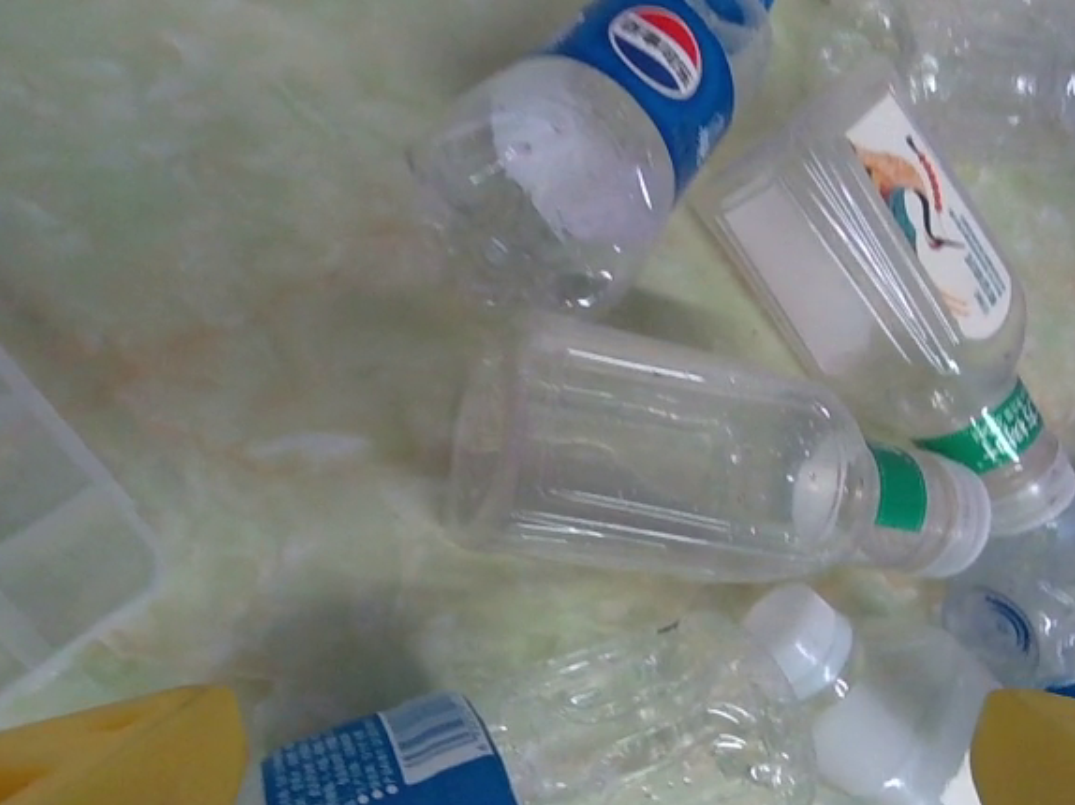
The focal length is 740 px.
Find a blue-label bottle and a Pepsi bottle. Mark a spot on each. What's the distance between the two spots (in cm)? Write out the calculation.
Blue-label bottle: at (542, 787), depth ≈ 16.3 cm
Pepsi bottle: at (579, 131), depth ≈ 17.2 cm
Offset across the image ≈ 15.0 cm
Depth offset = 17.2 − 16.3 = 0.9 cm
Straight-line distance = √(offset across the image² + depth offset²) = √(15.0² + 0.9²) = 15.0 cm
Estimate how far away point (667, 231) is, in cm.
25.1
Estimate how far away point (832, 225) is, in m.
0.211
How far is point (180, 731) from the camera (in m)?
0.081
